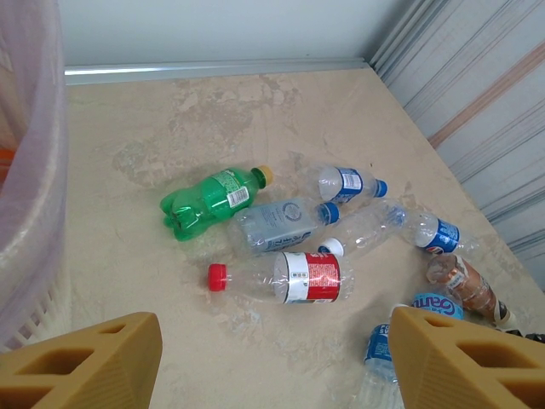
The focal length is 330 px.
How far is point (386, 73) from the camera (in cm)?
87.7
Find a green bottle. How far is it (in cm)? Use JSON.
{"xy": [196, 208], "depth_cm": 39.1}
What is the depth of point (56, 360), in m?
0.072
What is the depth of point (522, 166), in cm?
68.2
